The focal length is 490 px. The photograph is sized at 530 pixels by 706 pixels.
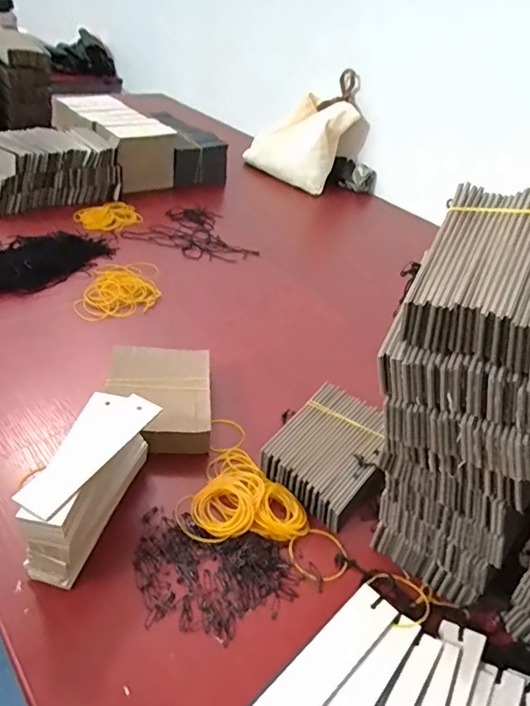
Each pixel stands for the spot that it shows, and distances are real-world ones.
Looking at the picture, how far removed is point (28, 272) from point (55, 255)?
1.97 inches

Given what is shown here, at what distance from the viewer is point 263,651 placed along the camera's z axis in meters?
0.345

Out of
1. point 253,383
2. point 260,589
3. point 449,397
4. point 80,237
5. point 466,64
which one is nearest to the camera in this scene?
point 449,397

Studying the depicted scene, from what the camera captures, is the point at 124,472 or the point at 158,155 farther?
the point at 158,155

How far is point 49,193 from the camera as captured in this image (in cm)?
82.3

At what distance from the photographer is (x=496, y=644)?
36.2cm

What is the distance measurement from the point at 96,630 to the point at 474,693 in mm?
266

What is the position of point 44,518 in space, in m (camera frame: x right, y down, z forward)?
(-0.145, 0.109, 0.317)

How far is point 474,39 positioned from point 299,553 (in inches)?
43.35

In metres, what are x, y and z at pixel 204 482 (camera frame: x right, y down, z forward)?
(-0.056, 0.121, 0.452)

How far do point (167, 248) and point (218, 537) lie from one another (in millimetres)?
514

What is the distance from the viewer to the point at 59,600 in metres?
0.354

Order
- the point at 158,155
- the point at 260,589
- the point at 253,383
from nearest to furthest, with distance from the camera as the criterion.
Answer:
the point at 260,589 → the point at 253,383 → the point at 158,155

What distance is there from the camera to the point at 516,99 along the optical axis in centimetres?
104.3

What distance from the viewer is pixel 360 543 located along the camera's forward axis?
430 millimetres

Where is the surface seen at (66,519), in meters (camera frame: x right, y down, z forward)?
(-0.133, 0.111, 0.322)

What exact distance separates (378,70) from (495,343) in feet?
3.349

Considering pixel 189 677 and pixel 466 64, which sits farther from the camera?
pixel 466 64

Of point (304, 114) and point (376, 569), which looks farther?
point (304, 114)

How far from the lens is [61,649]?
12.97 inches

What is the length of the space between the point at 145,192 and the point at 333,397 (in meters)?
0.611

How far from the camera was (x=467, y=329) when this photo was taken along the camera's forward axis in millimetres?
261

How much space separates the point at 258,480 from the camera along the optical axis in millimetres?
449
